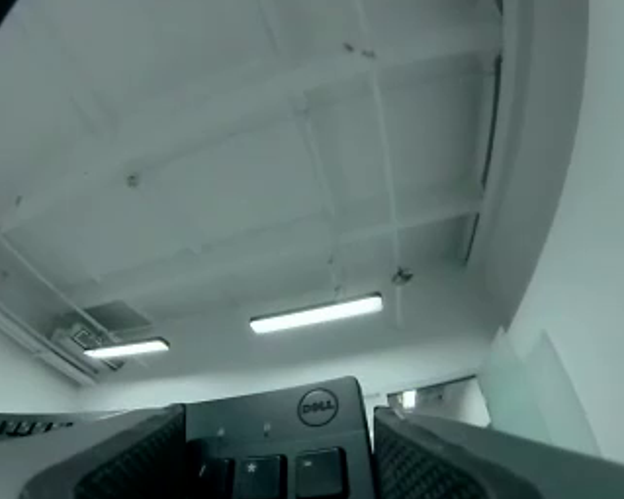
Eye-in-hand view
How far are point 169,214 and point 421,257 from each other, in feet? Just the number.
9

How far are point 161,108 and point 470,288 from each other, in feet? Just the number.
11

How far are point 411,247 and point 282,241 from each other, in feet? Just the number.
5

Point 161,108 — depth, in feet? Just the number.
6

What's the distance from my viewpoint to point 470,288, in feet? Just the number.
10

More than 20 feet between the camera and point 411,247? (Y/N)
N

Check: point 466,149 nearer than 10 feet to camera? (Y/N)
Y

